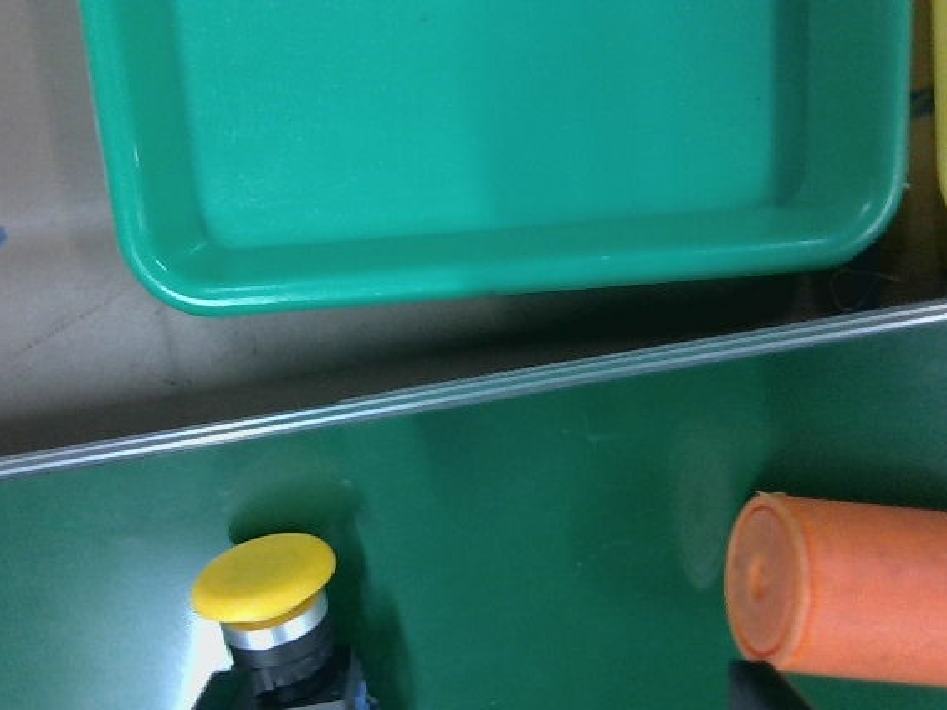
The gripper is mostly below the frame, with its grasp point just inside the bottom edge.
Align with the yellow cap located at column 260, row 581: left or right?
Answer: left
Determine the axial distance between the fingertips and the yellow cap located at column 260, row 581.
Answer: 1.9 in
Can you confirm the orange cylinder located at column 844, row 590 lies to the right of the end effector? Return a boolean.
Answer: true
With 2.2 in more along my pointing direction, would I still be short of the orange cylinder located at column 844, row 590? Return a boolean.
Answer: false
